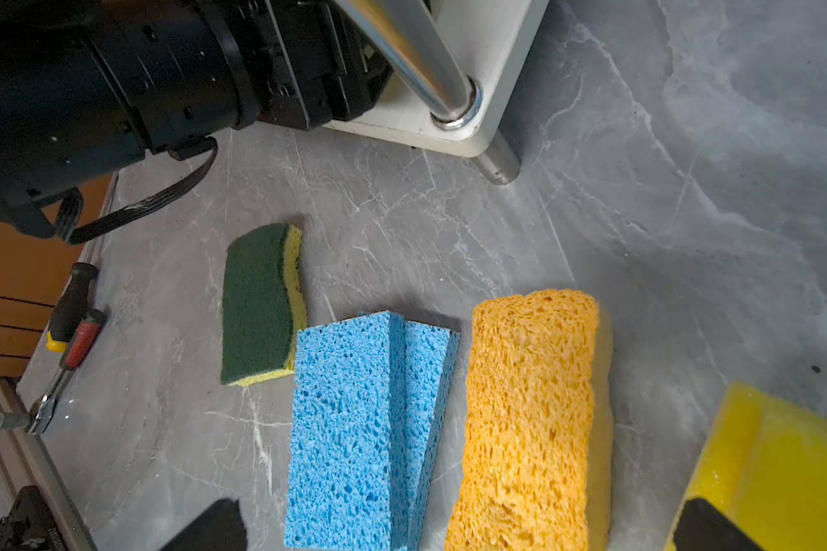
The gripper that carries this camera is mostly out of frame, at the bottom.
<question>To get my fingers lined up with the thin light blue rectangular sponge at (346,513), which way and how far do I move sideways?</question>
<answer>6 cm to the left</answer>
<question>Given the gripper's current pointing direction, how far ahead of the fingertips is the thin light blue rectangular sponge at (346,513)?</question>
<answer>around 10 cm</answer>
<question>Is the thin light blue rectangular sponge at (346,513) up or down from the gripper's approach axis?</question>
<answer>down</answer>
